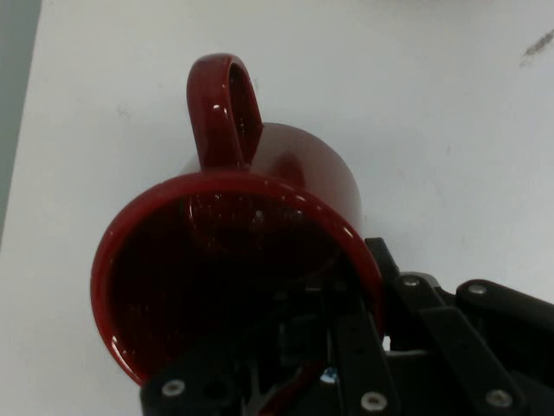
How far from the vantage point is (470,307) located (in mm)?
140

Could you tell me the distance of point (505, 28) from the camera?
1.026 ft

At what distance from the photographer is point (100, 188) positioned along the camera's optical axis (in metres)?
0.365

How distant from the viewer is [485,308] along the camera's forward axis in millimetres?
138

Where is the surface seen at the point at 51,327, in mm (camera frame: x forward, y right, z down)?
(382, -163, 87)

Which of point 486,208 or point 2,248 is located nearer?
point 486,208

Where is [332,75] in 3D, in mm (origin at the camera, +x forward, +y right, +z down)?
(332, 35, -83)

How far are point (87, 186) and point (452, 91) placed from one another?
248 millimetres

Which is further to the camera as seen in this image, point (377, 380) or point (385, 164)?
point (385, 164)

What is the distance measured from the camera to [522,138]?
12.23 inches

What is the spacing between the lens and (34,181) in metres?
0.377

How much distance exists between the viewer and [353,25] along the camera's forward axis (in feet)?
1.091

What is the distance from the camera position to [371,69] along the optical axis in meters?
0.327

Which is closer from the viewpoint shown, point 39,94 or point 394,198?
point 394,198

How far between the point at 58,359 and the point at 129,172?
5.78 inches

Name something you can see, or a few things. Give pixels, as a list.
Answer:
- red mug [260, 251]

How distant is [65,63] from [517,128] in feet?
0.986

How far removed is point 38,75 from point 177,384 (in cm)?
33.1
